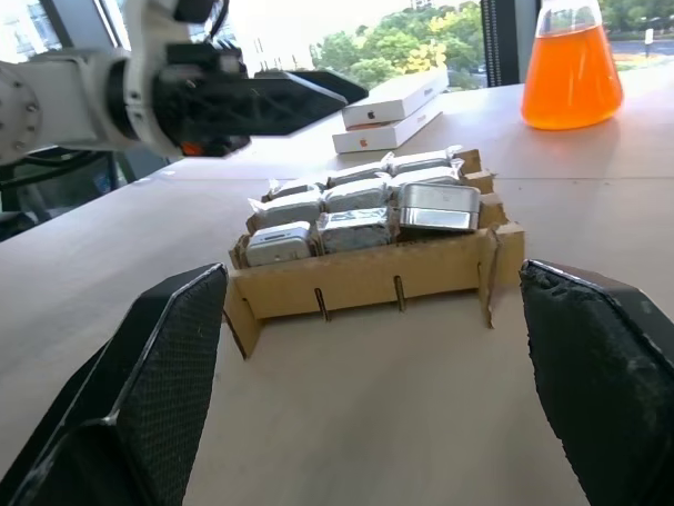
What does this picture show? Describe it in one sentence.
A robot's black gripper fingers frame a cardboard tray of small silvery items on a pale table, with another robot arm, white boxes and a flask of orange liquid near a window.
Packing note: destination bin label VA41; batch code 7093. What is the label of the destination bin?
Bin VA41
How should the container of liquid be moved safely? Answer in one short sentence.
Grip it firmly and keep it upright so the liquid doesn't spill.
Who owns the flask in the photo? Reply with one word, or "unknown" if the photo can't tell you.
Unknown
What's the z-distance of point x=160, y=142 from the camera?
Around 25 cm.
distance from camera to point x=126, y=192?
I'd say 70 cm.
